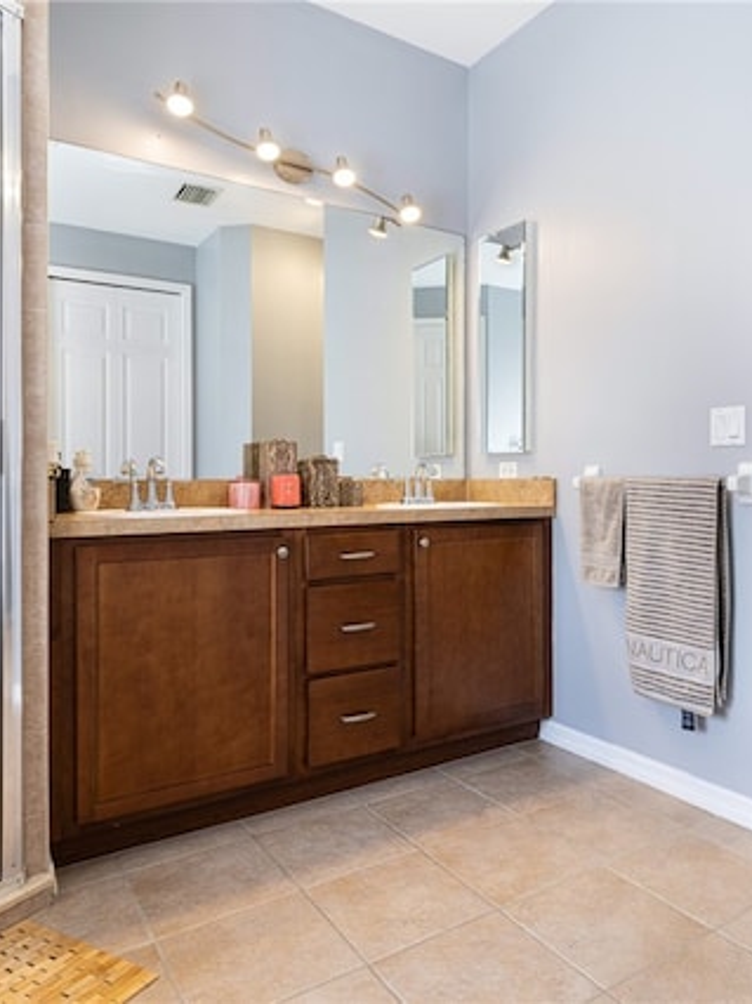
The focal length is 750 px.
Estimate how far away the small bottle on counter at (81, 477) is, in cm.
213.4
